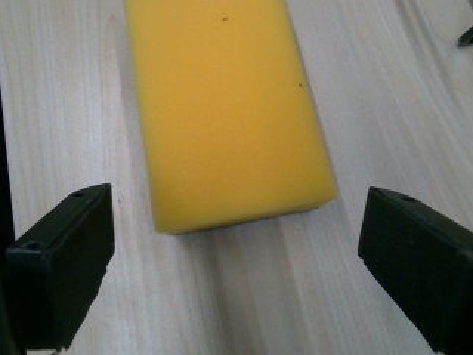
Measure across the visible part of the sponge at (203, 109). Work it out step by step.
Real size: about 6.8 cm
Endpoints: (141, 118), (309, 95)
Size in the image = sqrt((309 - 141)^2 + (118 - 95)^2) = 170 px
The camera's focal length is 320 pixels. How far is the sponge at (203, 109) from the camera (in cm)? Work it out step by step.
Distance from the camera = focal length * real size / size in the image = 320 * 6.8 / 170 = 12.8 cm
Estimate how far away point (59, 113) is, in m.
0.171
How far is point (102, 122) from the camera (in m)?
0.168
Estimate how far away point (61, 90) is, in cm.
17.3
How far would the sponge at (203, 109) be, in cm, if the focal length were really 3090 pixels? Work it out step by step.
Distance from the camera = focal length * real size / size in the image = 3090 * 6.8 / 170 = 123.6 cm
